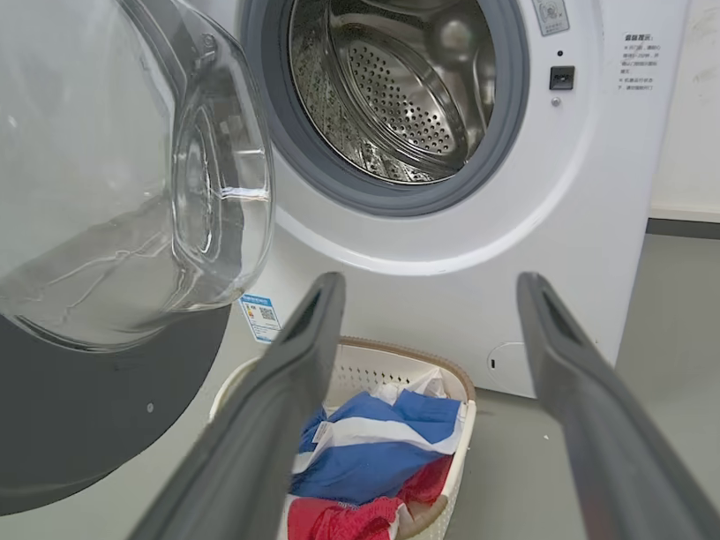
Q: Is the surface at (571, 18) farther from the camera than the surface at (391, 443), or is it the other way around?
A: surface at (391, 443)
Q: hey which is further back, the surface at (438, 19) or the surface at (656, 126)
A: surface at (438, 19)
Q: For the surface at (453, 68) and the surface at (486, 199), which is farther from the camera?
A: surface at (453, 68)
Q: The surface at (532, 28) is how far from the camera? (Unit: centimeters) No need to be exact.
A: 38
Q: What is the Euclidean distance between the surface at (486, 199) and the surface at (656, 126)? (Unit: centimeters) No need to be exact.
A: 19
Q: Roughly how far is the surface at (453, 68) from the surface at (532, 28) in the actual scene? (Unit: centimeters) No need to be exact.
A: 43
